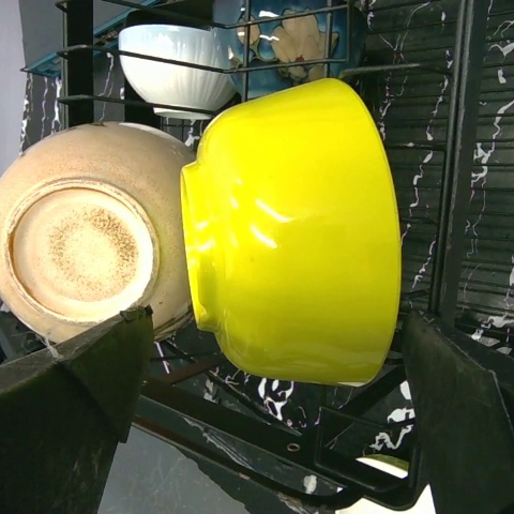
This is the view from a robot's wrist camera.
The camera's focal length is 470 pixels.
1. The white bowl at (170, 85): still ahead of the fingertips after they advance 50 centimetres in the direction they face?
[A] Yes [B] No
[B]
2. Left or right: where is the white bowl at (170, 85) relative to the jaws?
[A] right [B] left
[B]
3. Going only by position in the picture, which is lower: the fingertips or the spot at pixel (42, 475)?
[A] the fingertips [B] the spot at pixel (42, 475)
[B]
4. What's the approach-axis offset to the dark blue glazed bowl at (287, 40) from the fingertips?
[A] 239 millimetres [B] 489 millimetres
[A]
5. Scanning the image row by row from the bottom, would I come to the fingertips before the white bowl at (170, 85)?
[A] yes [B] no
[A]
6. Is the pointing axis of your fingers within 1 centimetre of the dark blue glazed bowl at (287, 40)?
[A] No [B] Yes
[A]
